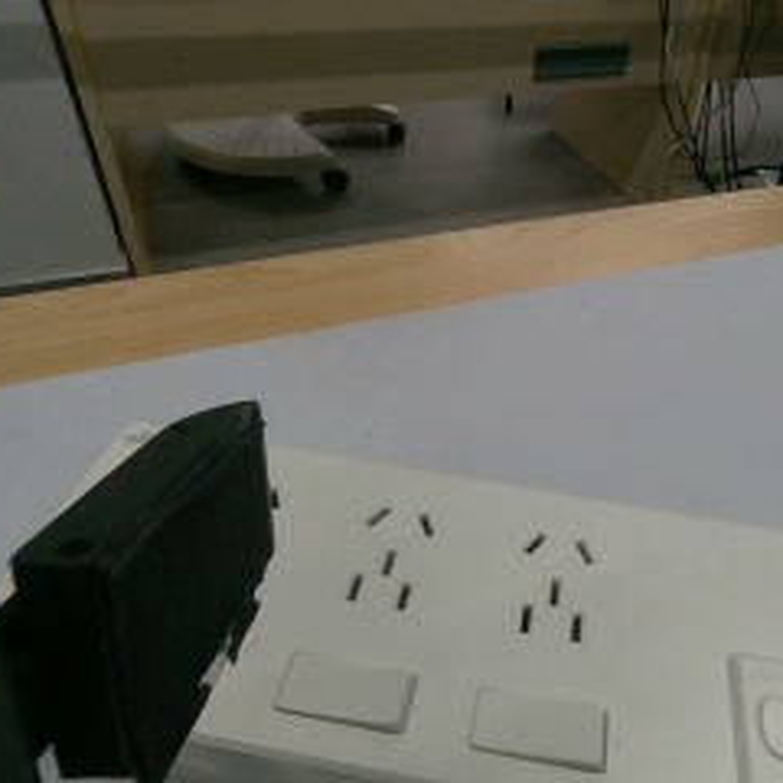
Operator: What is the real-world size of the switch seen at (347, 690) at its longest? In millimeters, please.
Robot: That's around 29 mm.
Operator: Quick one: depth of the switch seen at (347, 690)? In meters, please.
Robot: It's about 0.158 m away.
